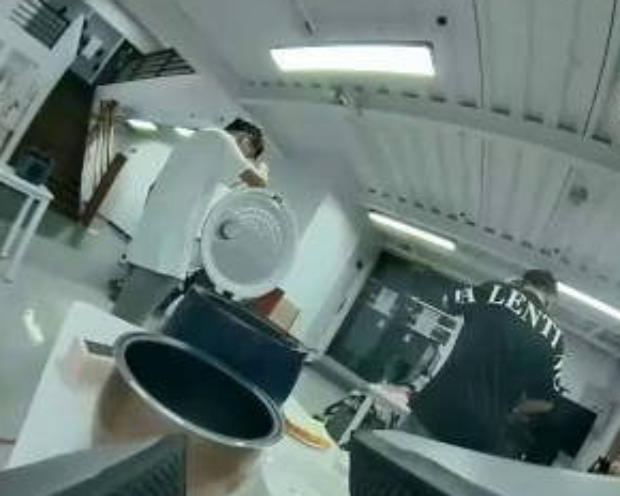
Prompt: is the pot located at (193,385) behind the spot at pixel (291,122) depth-wise
Response: No

Prompt: Who's closer to the camera, the spot at pixel (287,319) or the spot at pixel (20,409)?
Response: The spot at pixel (20,409)

Prompt: distance camera the spot at pixel (180,375)
Give it in metres.
Response: Approximately 0.4 m

Prompt: What's the depth of the spot at pixel (22,289) in this frame? Give it in metres.
Response: Approximately 1.9 m

